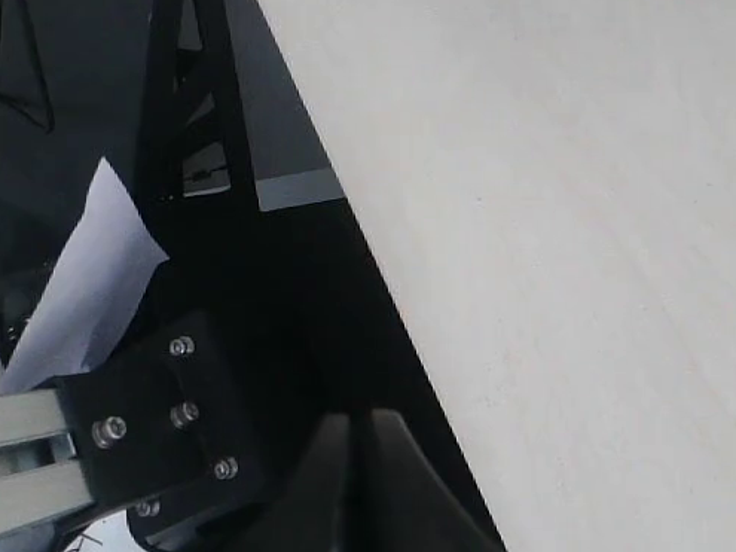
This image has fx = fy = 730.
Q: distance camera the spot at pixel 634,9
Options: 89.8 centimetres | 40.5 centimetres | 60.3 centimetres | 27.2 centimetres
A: 27.2 centimetres
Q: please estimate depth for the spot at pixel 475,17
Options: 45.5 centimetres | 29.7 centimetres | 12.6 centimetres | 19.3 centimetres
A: 29.7 centimetres
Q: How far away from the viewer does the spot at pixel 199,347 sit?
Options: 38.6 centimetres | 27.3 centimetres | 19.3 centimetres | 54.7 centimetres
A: 27.3 centimetres
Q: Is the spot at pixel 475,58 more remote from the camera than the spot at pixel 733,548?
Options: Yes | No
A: Yes
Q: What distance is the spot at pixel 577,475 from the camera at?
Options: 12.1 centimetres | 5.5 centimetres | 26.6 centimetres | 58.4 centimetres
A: 26.6 centimetres
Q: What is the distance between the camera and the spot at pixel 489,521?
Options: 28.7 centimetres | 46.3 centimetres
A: 28.7 centimetres
